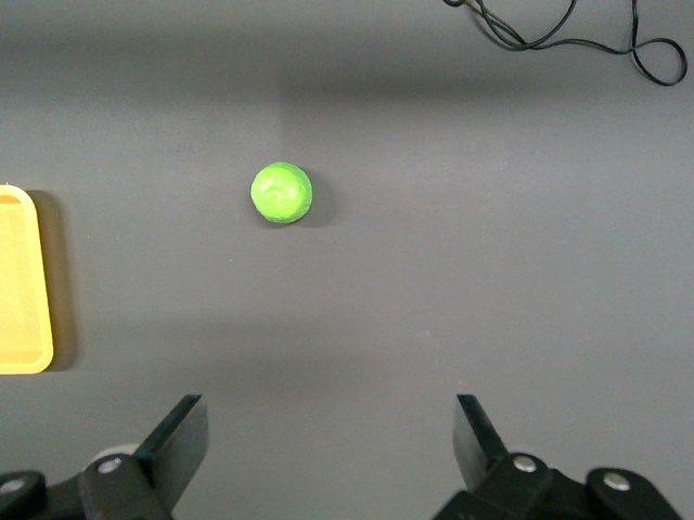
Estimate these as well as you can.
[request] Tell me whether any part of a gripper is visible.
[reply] Yes, it is.
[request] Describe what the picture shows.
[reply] A black two-fingered gripper is over a plain grey surface with a bright green ball-shaped object, part of a yellow tray and a tangled black cable.
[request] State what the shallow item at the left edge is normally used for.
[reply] Holding or carrying things
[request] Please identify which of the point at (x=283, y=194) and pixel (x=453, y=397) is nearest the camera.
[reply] the point at (x=283, y=194)
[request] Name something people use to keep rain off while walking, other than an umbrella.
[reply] A raincoat
